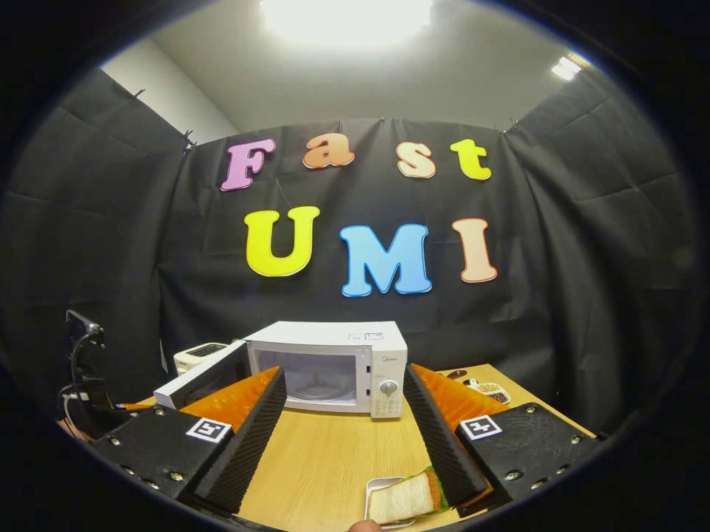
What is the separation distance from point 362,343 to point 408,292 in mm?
409

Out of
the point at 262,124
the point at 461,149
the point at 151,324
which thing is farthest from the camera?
the point at 262,124

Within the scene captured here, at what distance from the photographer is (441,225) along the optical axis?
91.6 cm

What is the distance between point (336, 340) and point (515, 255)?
846 millimetres

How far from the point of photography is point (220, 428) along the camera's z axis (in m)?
0.06

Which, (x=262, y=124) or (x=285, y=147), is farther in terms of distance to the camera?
(x=262, y=124)

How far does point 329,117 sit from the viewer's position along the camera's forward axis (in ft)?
7.29

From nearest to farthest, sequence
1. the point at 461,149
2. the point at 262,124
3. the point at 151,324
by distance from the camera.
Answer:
the point at 151,324 < the point at 461,149 < the point at 262,124

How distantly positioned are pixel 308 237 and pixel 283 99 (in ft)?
7.07

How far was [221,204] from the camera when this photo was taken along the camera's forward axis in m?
0.95

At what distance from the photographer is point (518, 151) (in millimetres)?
890

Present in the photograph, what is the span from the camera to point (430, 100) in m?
1.87

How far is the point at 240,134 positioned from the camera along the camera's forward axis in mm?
1029

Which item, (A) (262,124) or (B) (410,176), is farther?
(A) (262,124)

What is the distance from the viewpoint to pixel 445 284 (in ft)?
2.88

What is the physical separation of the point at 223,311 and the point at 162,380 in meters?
0.59

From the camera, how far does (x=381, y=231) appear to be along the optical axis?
3.023ft

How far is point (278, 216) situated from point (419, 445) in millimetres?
1005

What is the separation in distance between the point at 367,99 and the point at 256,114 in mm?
1249

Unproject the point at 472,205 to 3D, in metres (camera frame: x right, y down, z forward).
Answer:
(0.516, -0.301, 0.922)

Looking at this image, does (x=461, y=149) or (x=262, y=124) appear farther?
(x=262, y=124)

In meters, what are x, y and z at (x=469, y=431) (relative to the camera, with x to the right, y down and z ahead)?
(0.044, 0.070, 0.060)

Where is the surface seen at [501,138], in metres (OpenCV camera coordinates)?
(0.836, -0.818, 0.962)
